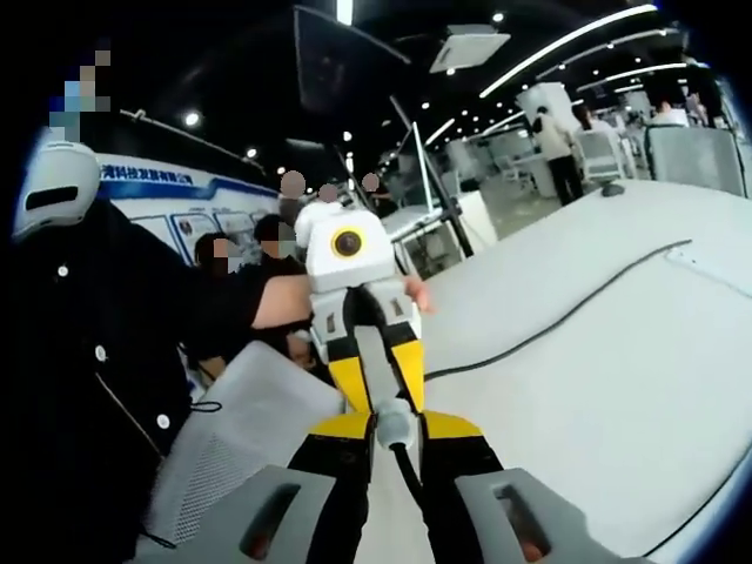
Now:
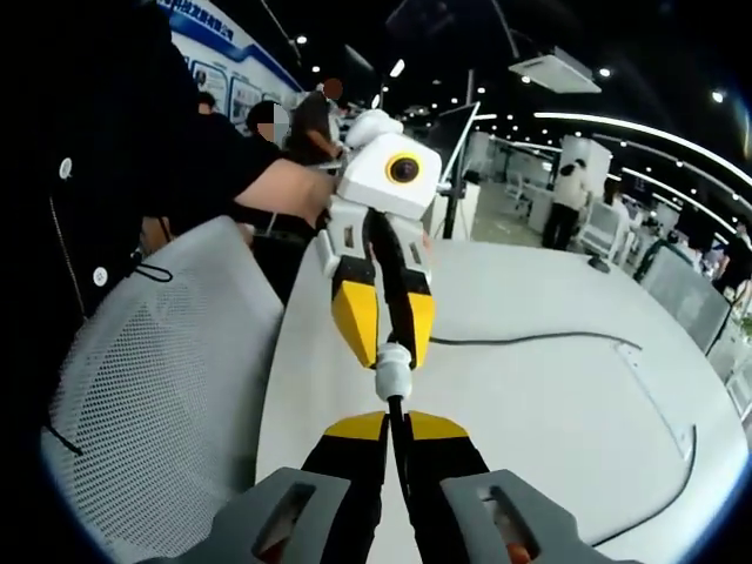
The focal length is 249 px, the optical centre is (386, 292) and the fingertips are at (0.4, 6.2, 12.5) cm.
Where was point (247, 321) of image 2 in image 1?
[309, 416]
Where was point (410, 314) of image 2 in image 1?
[398, 366]
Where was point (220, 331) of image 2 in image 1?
[286, 433]
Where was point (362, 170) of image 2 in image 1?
[318, 263]
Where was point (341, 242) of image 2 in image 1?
[324, 331]
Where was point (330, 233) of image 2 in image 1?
[315, 327]
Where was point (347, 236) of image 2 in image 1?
[329, 324]
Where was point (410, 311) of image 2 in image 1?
[398, 364]
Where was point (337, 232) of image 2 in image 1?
[321, 324]
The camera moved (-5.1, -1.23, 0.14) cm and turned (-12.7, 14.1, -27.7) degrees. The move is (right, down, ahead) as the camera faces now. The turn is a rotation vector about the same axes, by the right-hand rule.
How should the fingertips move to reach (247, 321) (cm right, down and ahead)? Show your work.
Match in image 1: (309, 416)
Lens distortion: large, but it mostly cancels out here
With the camera's turn undone = (309, 416) rotated by (12.7, -14.1, 27.7) degrees = (203, 300)
Disparity in x = 203 - 247 = -44 px
Pixels from centre = 203 - 386 = -183 px
Depth = (focal length × move right - pixels from centre × move ahead) / disparity = (249 × (-5.1) - (-183) × 0.14) / (-44) = (-1269.9 - (-25.62)) / (-44) = -1244.28 / (-44) = 28.3 cm
Right of the camera ≈ -17.8 cm
Down from the camera ≈ 3.7 cm
From the fingertips = (right, down, depth) - fingertips = (-17.8, 3.7, 28.3) - (0.4, 6.2, 12.5) = (-18.2, -2.5, 15.8) cm
Between the fingers? no
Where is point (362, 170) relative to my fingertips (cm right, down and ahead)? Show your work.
Match in image 1: (318, 263)
Lens distortion: small
With the camera's turn undone = (318, 263) rotated by (12.7, -14.1, 27.7) degrees = (281, 150)
Disparity in x = 281 - 362 = -81 px
Pixels from centre = 281 - 386 = -105 px
Depth = (focal length × move right - pixels from centre × move ahead) / disparity = (249 × (-5.1) - (-105) × 0.14) / (-81) = (-1269.9 - (-14.7)) / (-81) = -1255.2 / (-81) = 15.5 cm
Right of the camera ≈ -1.6 cm
Down from the camera ≈ -8.2 cm
From the fingertips = (right, down, depth) - fingertips = (-1.6, -8.2, 15.5) - (0.4, 6.2, 12.5) = (-2.0, -14.4, 3.0) cm
Between the fingers? no
